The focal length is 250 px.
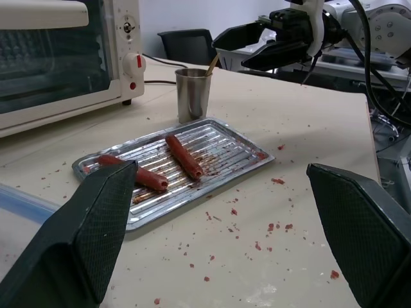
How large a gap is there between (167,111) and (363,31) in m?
0.319

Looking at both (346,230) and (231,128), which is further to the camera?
(231,128)

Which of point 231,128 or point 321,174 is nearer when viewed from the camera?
point 321,174

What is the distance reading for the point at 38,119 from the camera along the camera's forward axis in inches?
12.86

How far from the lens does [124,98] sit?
42.6 centimetres

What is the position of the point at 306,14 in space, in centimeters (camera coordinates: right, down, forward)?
(12.3, -16.9, 29.8)

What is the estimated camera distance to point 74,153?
1.062 feet

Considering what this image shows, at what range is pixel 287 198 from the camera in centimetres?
27.3

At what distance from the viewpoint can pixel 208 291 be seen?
176 millimetres

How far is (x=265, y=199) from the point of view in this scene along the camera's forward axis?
270 mm

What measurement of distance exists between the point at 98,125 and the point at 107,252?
0.362 meters

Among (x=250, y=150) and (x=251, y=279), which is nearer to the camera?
(x=251, y=279)

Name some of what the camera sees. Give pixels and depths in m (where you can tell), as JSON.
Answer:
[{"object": "thin tan wooden skewer", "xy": [211, 64]}, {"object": "steel cup", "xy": [193, 95], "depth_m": 0.405}]

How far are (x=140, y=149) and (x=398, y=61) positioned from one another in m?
0.360

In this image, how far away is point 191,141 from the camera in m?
0.364

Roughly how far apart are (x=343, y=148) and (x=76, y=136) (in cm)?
40.0

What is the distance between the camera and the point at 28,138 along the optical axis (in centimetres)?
35.3

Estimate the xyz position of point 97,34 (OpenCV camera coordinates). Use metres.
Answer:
(-0.152, -0.176, 0.363)
